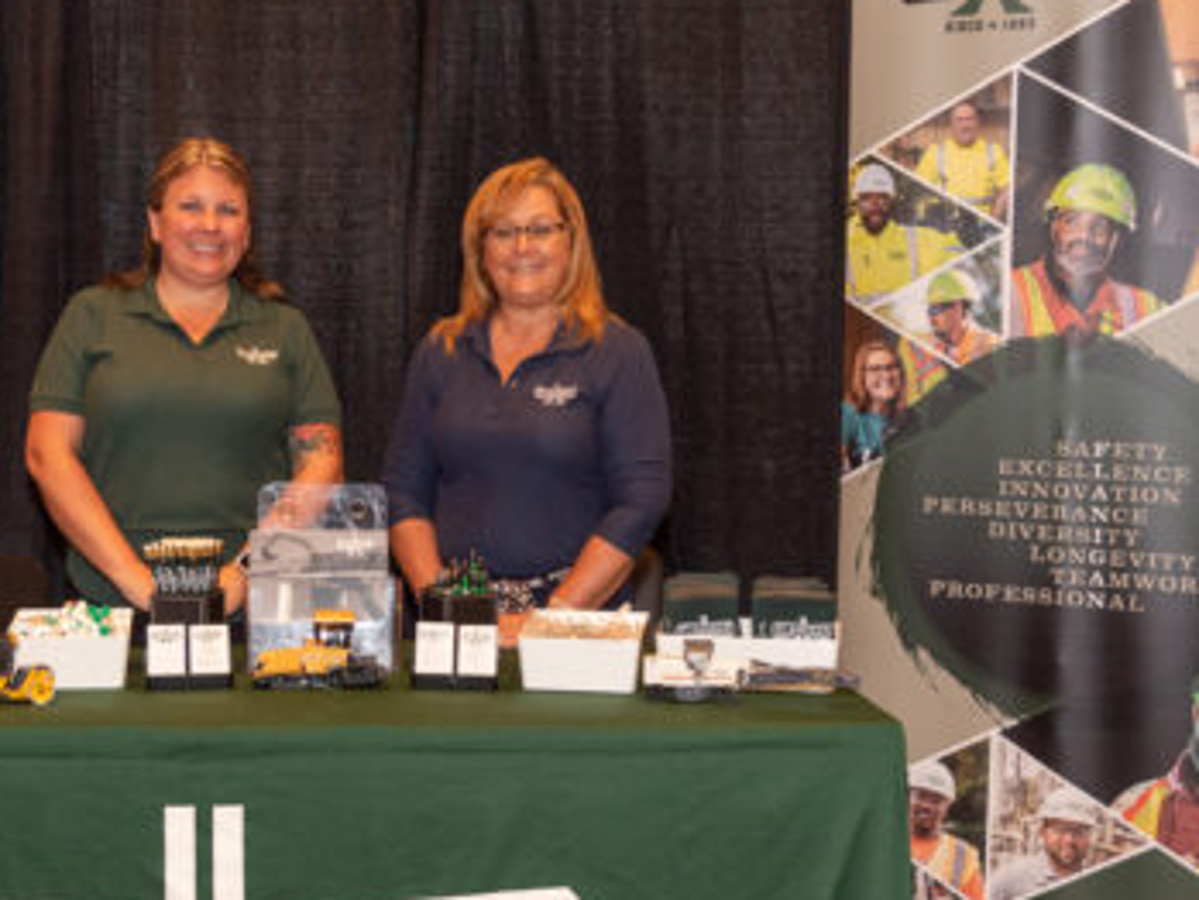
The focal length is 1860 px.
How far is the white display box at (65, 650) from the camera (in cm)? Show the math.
Edges: (10, 632), (132, 632)
True size ≈ 15.4 cm
Apparent size = 132 - 10 = 122 px
Distance = focal length · true size / apparent size = 1860 · 15.4 / 122 = 234.8 cm
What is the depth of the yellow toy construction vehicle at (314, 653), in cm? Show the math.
Edges: (250, 671), (389, 671)
True size ≈ 17.5 cm
Apparent size = 389 - 250 = 139 px
Distance = focal length · true size / apparent size = 1860 · 17.5 / 139 = 234.2 cm
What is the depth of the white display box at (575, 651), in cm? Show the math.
Edges: (516, 649), (643, 650)
True size ≈ 16.0 cm
Apparent size = √((643 - 516)² + (650 - 649)²) = 127 px
Distance = focal length · true size / apparent size = 1860 · 16.0 / 127 = 234.3 cm
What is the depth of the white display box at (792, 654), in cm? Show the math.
Edges: (745, 651), (838, 651)
True size ≈ 11.8 cm
Apparent size = 838 - 745 = 93 px
Distance = focal length · true size / apparent size = 1860 · 11.8 / 93 = 236.0 cm
